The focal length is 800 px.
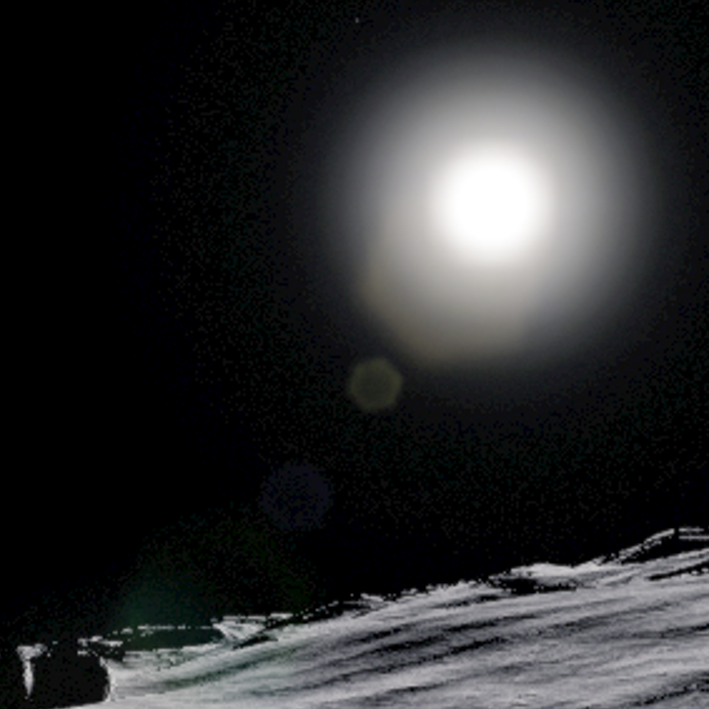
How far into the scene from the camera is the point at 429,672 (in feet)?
246

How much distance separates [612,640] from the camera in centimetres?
6955

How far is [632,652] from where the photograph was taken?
60.8 meters

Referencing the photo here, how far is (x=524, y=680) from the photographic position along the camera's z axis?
193 ft

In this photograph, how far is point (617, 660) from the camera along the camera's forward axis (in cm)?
5863

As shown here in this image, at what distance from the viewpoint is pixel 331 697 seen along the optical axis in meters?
71.7

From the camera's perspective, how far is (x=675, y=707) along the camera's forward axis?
40052mm
